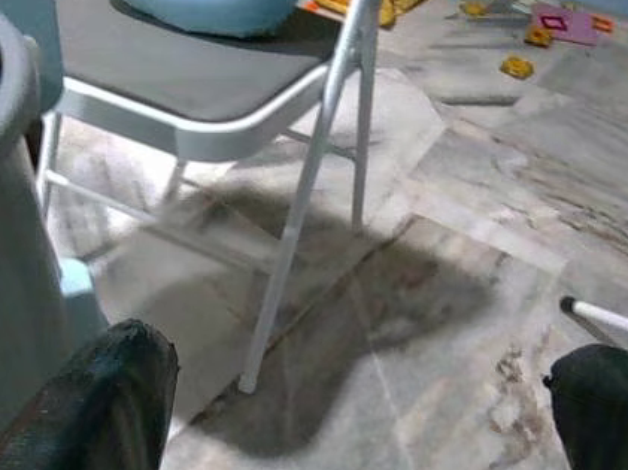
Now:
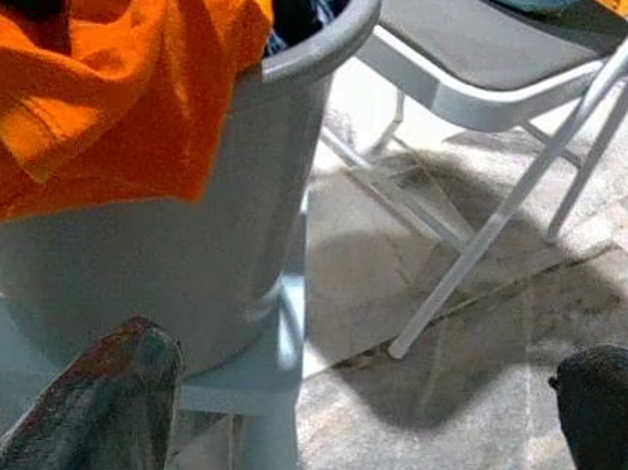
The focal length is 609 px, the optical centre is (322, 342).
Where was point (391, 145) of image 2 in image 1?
[182, 188]
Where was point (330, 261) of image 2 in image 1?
[156, 321]
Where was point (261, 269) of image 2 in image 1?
[38, 371]
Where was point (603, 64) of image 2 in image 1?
[328, 66]
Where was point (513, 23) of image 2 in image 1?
[234, 51]
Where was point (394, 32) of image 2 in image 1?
[112, 90]
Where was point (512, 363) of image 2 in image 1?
[359, 356]
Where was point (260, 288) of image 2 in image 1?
hidden
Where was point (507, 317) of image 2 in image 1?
[342, 315]
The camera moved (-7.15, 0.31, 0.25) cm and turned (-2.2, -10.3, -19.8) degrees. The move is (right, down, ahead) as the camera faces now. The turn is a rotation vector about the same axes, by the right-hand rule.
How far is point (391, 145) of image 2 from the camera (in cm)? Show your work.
Match in image 1: (182, 188)
Lens distortion: small
Without the rotation = (182, 188) rotated by (2.2, 10.3, 19.8) degrees = (354, 146)
Shift in x = 354 - 391 = -37 px
Pixels from centre = 354 - 322 = 32 px
Depth = (focal length · move right - pixels from centre · move ahead) / shift = (609 · (-7.15) - 32 · 0.25) / (-37) = (-4354.35 - 8) / (-37) = -4362.35 / (-37) = 117.9 cm
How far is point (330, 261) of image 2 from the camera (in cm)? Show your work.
Match in image 1: (156, 321)
Lens distortion: small
Without the rotation = (156, 321) rotated by (2.2, 10.3, 19.8) degrees = (287, 264)
Shift in x = 287 - 330 = -43 px
Pixels from centre = 287 - 322 = -35 px
Depth = (focal length · move right - pixels from centre · move ahead) / shift = (609 · (-7.15) - (-35) · 0.25) / (-43) = (-4354.35 - (-8.75)) / (-43) = -4345.6 / (-43) = 101.1 cm
